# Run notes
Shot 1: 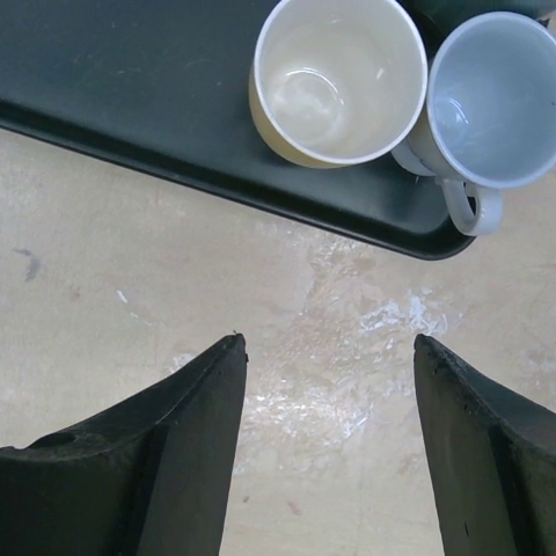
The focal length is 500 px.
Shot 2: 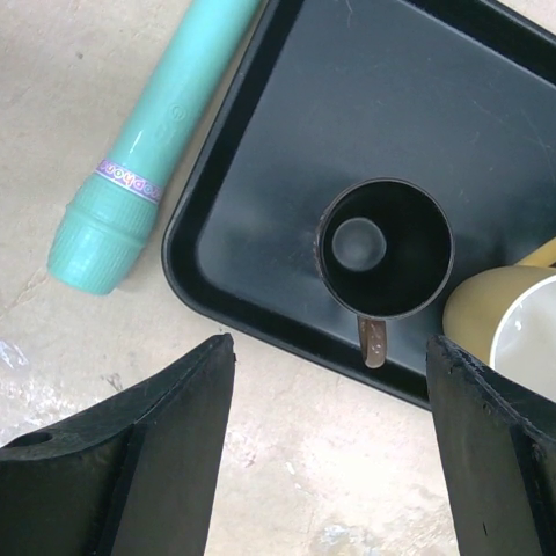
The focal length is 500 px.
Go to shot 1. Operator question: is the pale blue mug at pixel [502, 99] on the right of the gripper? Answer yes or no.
yes

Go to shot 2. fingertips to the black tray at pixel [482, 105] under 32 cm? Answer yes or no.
yes

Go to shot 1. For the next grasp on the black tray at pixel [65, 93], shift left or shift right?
left

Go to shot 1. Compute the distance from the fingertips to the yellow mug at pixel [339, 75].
21.9 cm

